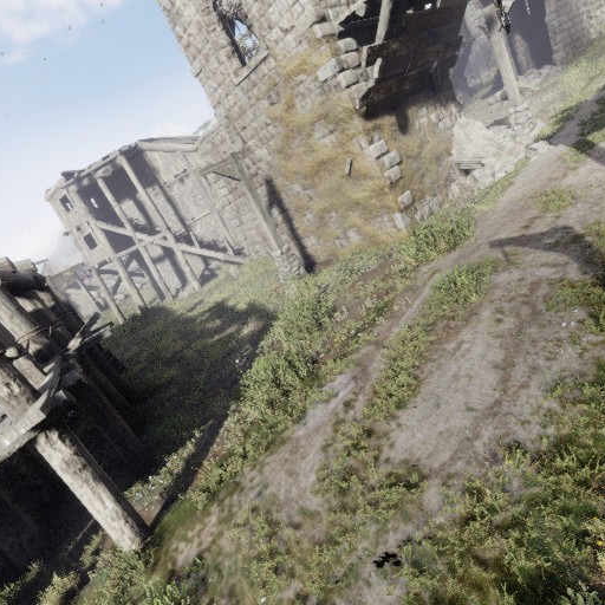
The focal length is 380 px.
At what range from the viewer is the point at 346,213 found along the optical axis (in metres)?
12.4

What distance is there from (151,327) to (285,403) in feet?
49.2

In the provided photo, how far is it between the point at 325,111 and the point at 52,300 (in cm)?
982

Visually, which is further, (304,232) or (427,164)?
(304,232)

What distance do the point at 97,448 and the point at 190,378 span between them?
2.88 m

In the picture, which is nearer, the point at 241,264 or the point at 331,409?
the point at 331,409

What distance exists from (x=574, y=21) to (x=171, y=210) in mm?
28152

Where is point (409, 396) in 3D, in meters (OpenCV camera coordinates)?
(1.58, 1.35, 5.63)

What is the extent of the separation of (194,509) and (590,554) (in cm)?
504

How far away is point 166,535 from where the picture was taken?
5.92 meters

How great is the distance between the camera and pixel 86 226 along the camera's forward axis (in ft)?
84.8

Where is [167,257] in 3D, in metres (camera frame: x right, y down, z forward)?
(-9.79, -3.43, 27.65)

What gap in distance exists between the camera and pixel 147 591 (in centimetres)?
482

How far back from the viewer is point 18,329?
739 cm

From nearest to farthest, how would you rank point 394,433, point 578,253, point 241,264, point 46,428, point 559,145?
point 394,433
point 46,428
point 578,253
point 559,145
point 241,264

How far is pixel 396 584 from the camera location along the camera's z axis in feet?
11.9

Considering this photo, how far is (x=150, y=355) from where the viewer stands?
16.4 metres

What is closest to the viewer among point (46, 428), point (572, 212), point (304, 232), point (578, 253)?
point (46, 428)

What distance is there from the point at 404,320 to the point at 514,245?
290cm

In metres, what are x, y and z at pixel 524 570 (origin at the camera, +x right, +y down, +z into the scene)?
(1.86, 2.21, 3.28)

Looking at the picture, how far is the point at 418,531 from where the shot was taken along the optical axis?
3.91 m

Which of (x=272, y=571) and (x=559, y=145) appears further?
(x=559, y=145)

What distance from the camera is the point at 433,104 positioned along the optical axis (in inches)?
491
